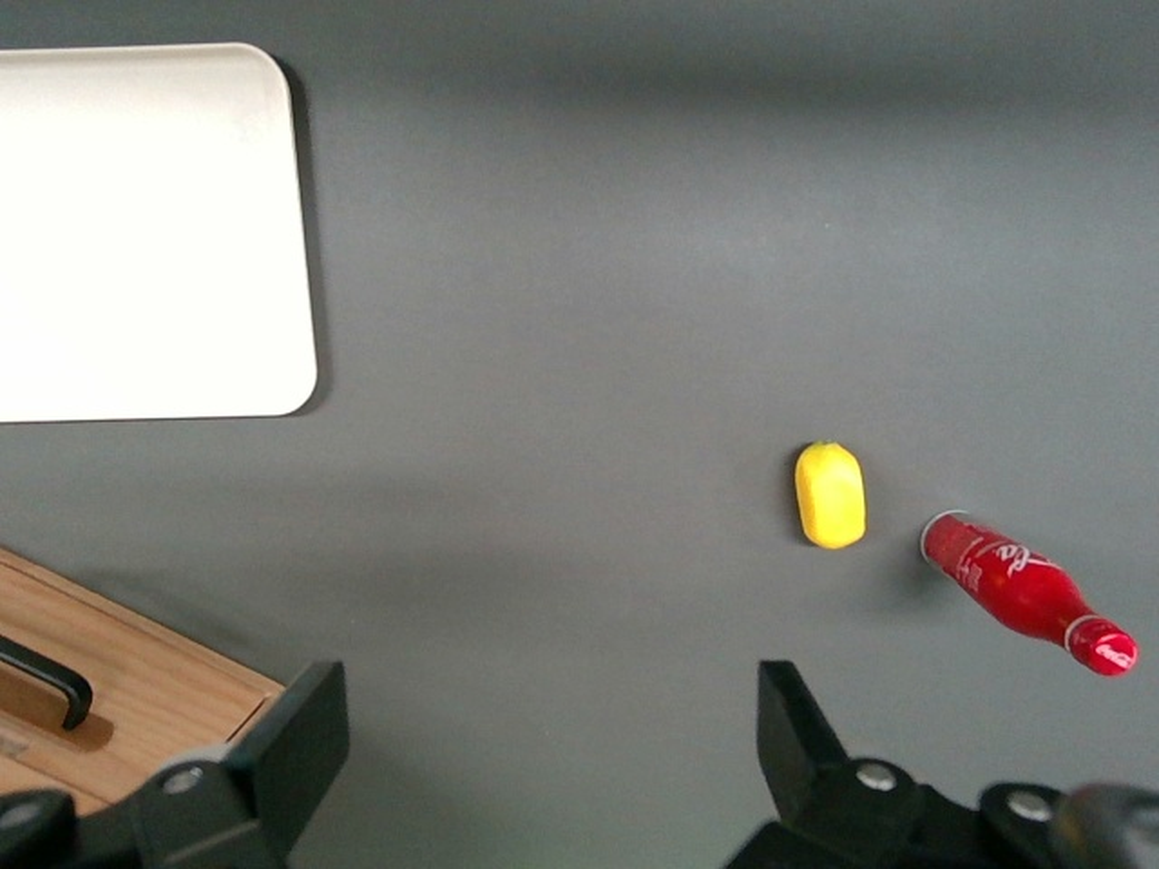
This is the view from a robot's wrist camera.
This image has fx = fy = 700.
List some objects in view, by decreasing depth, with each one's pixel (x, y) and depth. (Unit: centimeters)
1. wooden drawer box: [158, 694], 52.7 cm
2. white tray: [153, 261], 51.7 cm
3. yellow block: [828, 478], 50.0 cm
4. red bottle: [1016, 585], 43.7 cm

